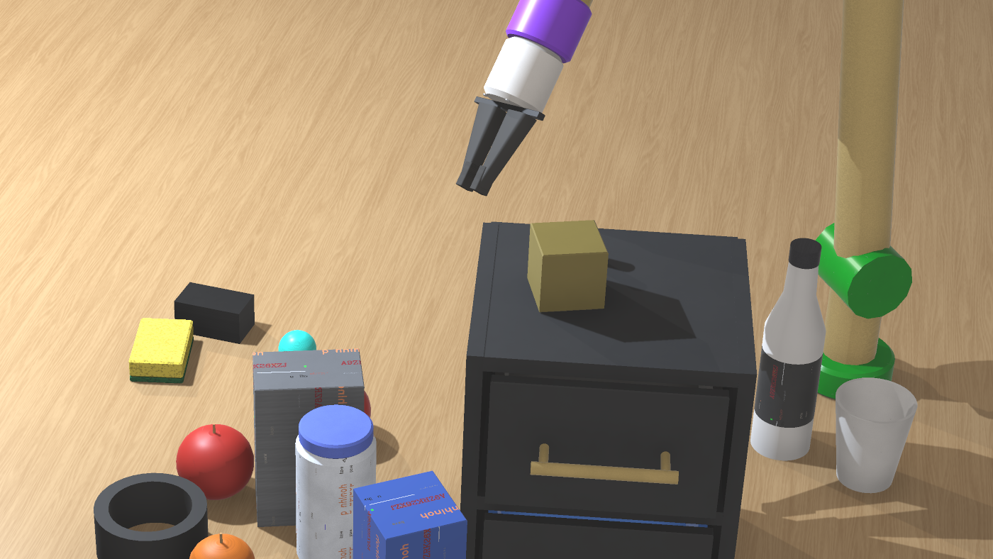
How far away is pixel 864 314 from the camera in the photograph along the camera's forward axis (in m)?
2.216

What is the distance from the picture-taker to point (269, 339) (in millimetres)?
2326

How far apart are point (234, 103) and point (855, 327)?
0.942 m

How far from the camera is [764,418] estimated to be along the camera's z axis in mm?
2159

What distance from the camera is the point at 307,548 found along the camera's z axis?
1979 mm

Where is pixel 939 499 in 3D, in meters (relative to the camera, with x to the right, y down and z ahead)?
(0.433, 0.215, 2.129)

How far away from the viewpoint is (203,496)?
2005 millimetres

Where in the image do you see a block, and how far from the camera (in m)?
(567,266), 1.814 m

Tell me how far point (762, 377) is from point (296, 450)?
488mm

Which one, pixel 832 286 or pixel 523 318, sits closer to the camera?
pixel 523 318

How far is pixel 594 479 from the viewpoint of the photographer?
5.952ft

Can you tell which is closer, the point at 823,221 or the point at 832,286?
the point at 832,286

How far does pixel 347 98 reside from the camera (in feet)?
9.275

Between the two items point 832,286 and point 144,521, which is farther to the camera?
point 832,286

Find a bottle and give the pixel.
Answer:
(791, 361)

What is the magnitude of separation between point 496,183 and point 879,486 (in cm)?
71.4

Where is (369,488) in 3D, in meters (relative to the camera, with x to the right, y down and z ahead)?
(-0.104, 0.171, 1.785)

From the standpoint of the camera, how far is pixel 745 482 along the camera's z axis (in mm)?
2139

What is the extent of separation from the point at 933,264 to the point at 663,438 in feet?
2.730
